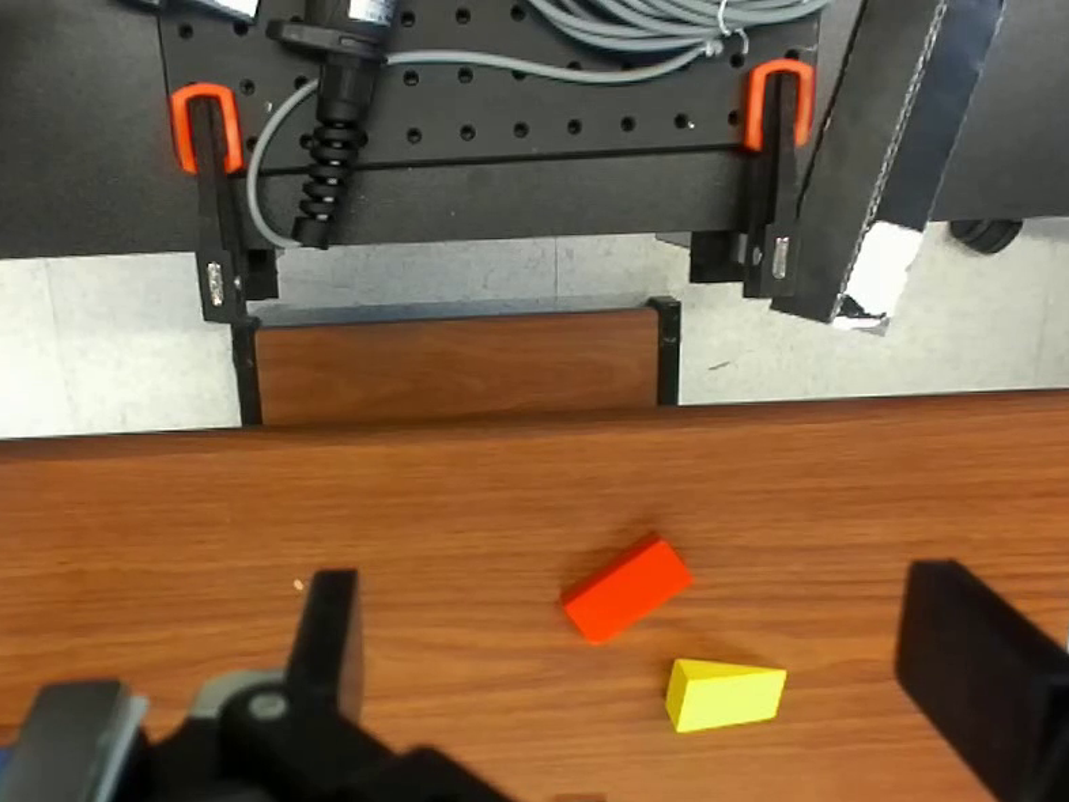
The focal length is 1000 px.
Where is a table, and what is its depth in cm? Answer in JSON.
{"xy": [140, 544], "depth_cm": 49.9}
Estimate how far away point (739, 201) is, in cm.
49.5
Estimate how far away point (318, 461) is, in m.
0.486
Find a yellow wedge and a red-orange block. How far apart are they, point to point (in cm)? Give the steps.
Yellow wedge: pixel (726, 696), depth ≈ 52.2 cm
Red-orange block: pixel (629, 587), depth ≈ 50.1 cm
Difference in the image plane ≈ 8.1 cm
Depth difference = 52.2 - 50.1 = 2.1 cm
Total distance = √(difference in the image plane² + depth difference²) = √(8.1² + 2.1²) = 8.4 cm
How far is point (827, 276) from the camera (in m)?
0.488
